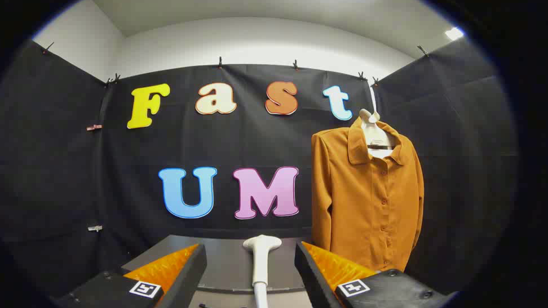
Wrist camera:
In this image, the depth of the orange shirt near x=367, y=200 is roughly 49.4 centimeters.
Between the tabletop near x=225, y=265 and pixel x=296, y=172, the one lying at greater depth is pixel x=296, y=172.
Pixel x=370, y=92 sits 135.4 centimeters from the camera.
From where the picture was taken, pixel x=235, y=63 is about 110.4 centimeters away.
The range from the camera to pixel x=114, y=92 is 84.7 centimeters.
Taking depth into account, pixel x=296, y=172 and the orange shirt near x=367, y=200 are 57.9 centimeters apart.
